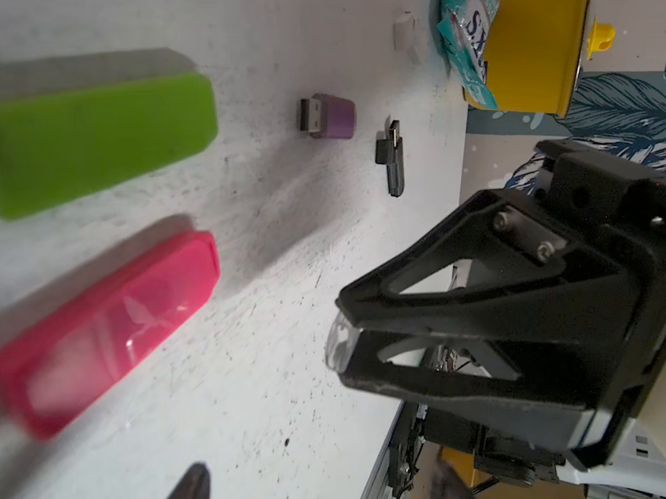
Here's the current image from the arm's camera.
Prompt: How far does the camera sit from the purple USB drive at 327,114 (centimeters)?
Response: 17.9 centimeters.

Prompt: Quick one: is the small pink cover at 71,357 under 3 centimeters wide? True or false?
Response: True.

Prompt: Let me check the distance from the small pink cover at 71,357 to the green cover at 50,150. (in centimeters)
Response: 3.8 centimeters.

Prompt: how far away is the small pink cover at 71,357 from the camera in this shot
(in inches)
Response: 3.3 inches.

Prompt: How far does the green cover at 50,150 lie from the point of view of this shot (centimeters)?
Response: 7.5 centimeters.

